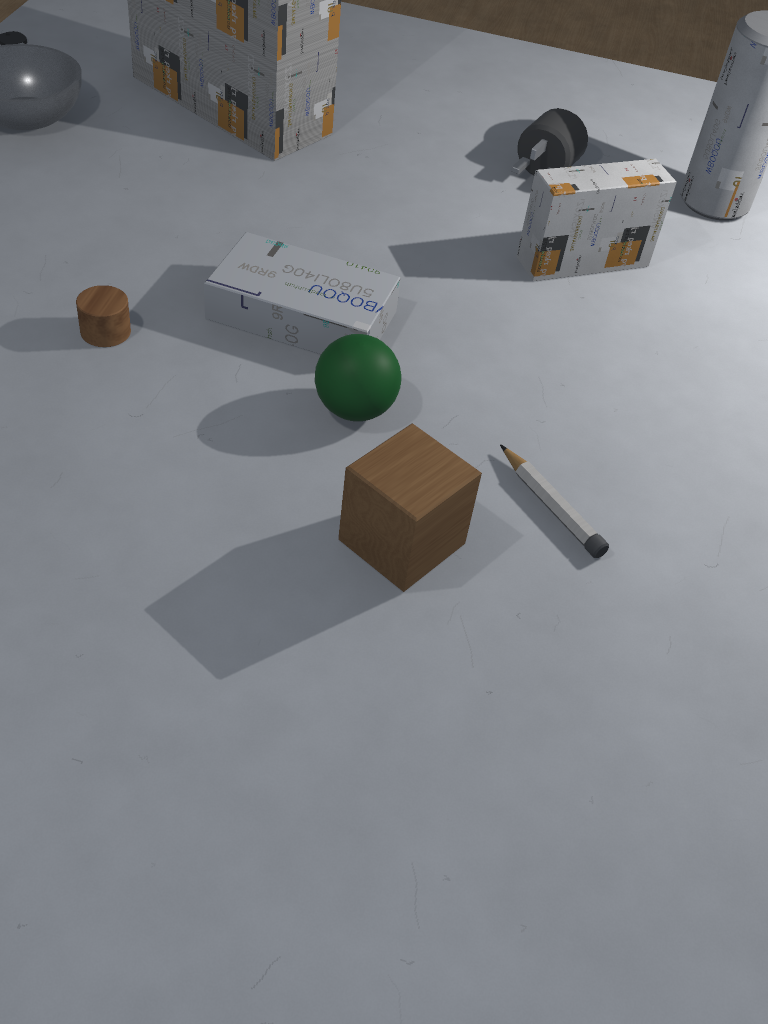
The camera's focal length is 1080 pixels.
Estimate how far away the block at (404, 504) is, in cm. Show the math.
Actual size ≈ 7.0 cm
Opposite edges: (362, 558), (449, 450)
Size in the image = √((449 - 362)² + (558 - 450)²) = 139 px
Depth = focal length × actual size / size in the image = 1080 × 7.0 / 139 = 54.4 cm
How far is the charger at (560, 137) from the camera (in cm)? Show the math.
Actual size ≈ 5.1 cm
Opposite edges: (518, 147), (586, 132)
Size in the image = √((586 - 518)² + (147 - 132)²) = 70 px
Depth = focal length × actual size / size in the image = 1080 × 5.1 / 70 = 78.7 cm
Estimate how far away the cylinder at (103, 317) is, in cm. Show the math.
Actual size ≈ 3.7 cm
Opposite edges: (99, 285), (107, 346)
Size in the image = √((107 - 99)² + (346 - 285)²) = 62 px
Depth = focal length × actual size / size in the image = 1080 × 3.7 / 62 = 64.5 cm
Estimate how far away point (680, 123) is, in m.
0.894
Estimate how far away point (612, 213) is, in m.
0.702
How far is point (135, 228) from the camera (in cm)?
72.1
